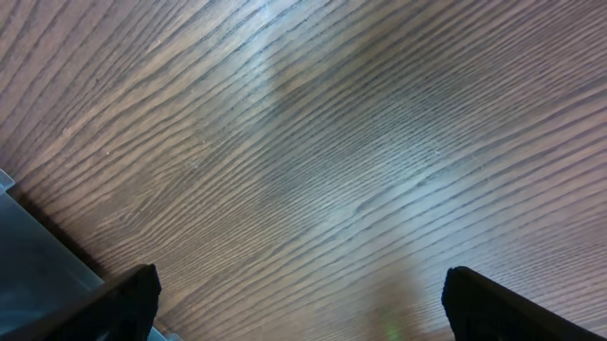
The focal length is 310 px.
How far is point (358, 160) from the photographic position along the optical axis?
0.686 ft

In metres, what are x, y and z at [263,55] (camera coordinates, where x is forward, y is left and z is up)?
(0.182, 0.022, 0.067)

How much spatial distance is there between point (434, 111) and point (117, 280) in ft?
0.596

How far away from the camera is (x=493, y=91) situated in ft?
0.589

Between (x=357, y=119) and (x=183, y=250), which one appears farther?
(x=183, y=250)

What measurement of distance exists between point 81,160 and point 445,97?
0.258 metres

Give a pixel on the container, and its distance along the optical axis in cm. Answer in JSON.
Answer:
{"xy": [33, 260], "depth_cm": 25.6}

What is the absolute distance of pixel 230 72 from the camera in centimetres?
18.8

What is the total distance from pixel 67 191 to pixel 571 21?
352mm

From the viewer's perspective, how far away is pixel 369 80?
0.601 feet

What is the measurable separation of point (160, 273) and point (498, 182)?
0.287 meters

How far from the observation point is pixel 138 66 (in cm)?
19.1

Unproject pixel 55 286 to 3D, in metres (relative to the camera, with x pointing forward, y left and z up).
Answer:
(0.263, 0.212, -0.101)

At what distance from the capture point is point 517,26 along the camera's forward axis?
6.40 inches

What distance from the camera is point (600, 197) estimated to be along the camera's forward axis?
0.206 metres

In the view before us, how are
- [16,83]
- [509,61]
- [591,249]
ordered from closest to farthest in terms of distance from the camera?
[509,61] < [16,83] < [591,249]

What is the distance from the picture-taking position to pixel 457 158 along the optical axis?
0.202 metres
